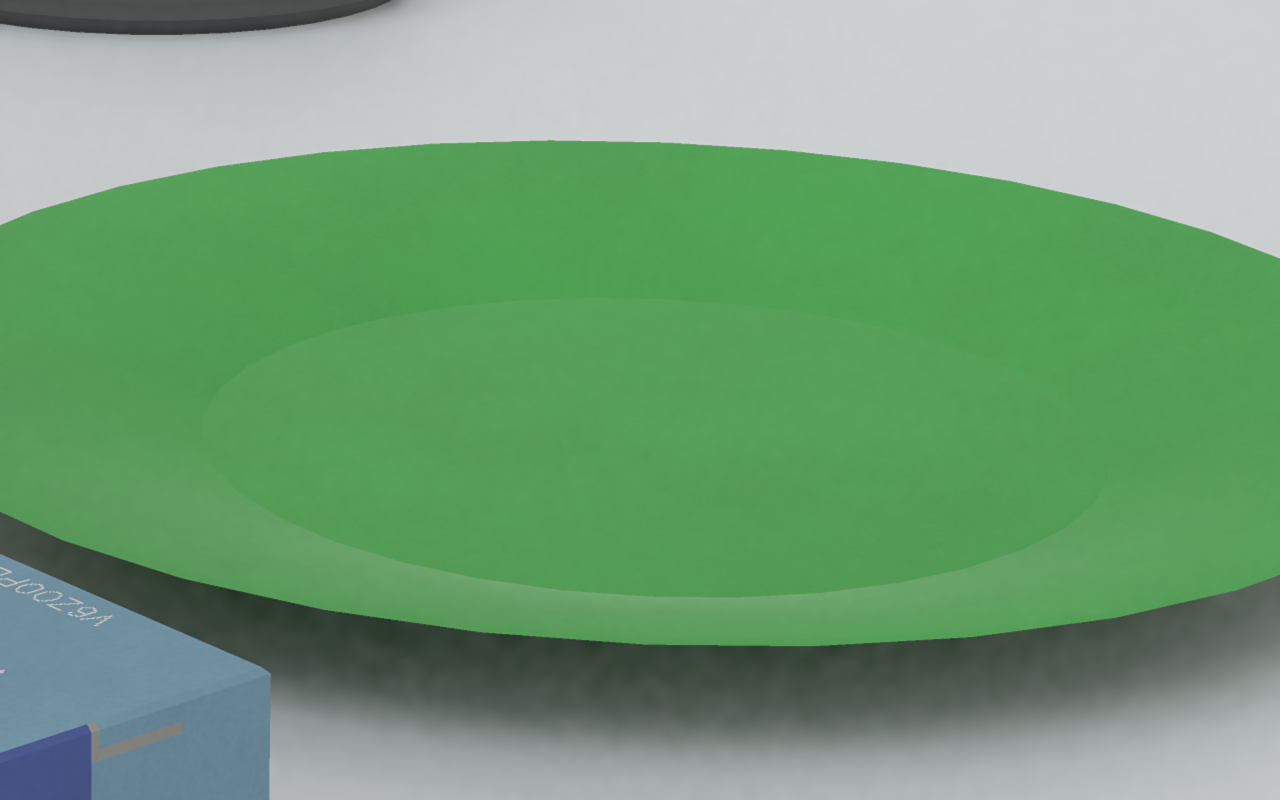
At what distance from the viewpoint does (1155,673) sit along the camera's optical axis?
58.1 cm

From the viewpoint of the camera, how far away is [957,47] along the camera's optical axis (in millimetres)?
912

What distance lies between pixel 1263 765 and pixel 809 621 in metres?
0.06

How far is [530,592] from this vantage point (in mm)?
577

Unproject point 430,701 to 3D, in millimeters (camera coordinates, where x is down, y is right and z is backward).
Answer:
(39, -27, -562)

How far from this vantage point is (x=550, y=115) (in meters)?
0.85

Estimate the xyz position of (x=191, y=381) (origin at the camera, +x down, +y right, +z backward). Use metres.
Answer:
(-0.003, -0.069, -0.666)

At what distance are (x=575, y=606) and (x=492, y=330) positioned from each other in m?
0.14

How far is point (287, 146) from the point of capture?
0.82m

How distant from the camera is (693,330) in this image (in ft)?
2.31

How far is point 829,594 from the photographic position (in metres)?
0.59

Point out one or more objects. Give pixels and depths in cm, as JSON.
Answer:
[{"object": "plate", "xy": [645, 392], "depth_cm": 67.3}]

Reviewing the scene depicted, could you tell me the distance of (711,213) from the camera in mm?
741

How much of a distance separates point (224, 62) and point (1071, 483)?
28.9cm

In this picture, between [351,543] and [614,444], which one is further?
[614,444]

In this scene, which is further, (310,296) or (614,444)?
(310,296)

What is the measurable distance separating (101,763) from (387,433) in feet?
0.57
